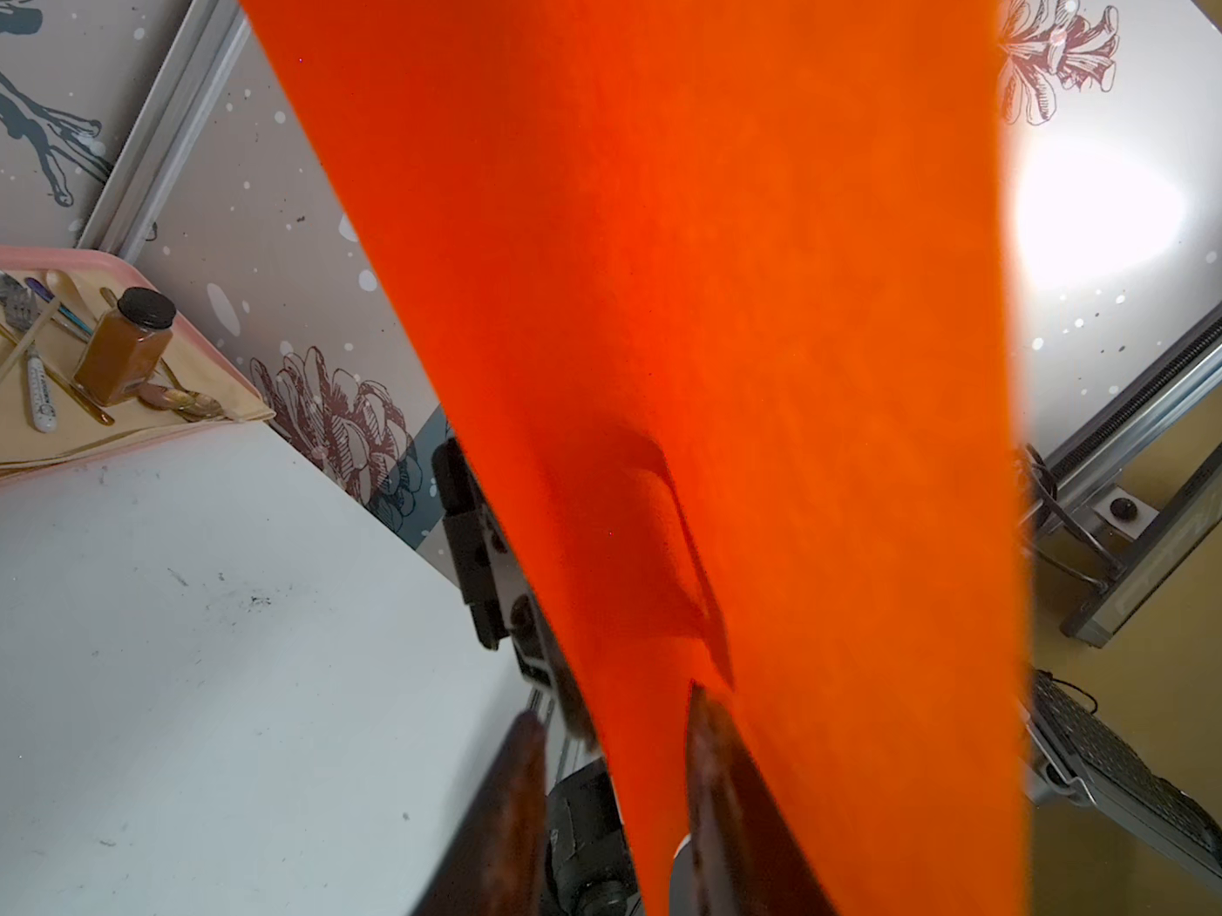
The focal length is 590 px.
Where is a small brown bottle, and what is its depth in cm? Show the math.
Position in the image: (135, 329)
Opposite edges: (96, 402), (155, 291)
Size in the image = √((155 - 96)² + (402 - 291)²) = 126 px
Physical size ≈ 11.5 cm
Distance from the camera = focal length × physical size / size in the image = 590 × 11.5 / 126 = 53.8 cm
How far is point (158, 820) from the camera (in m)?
0.38
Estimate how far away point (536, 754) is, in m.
0.08
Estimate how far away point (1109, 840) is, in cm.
80.0
